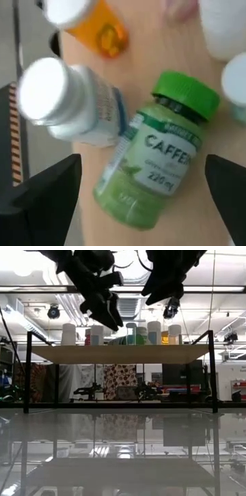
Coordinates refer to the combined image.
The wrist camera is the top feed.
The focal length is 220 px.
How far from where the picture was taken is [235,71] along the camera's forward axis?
0.105 meters

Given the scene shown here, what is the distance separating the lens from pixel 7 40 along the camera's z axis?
1.971 meters

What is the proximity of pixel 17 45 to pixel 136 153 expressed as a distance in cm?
209.8

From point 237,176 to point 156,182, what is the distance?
2.19 inches

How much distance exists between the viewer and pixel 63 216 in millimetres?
84

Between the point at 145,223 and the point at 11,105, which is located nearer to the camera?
the point at 145,223

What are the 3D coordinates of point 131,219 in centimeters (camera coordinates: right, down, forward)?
(0.5, 5.7, 12.9)

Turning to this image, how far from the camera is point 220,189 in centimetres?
9.1

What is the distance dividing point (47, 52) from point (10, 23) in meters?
0.627

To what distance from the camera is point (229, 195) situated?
8.5 centimetres

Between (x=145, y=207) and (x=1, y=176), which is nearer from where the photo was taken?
(x=145, y=207)

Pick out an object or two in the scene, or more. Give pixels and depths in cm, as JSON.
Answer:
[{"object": "orange bottle", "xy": [92, 25], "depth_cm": 17.2}, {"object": "white bottle", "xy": [228, 25], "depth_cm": 12.6}, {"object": "green bottle", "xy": [153, 160], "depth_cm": 12.8}]

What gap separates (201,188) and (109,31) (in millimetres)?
147

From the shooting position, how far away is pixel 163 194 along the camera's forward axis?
5.19 inches

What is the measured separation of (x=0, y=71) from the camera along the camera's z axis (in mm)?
1936

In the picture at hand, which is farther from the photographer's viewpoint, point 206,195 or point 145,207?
point 206,195

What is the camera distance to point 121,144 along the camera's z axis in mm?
142

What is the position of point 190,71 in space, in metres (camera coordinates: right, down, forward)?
(0.054, -0.041, 0.177)
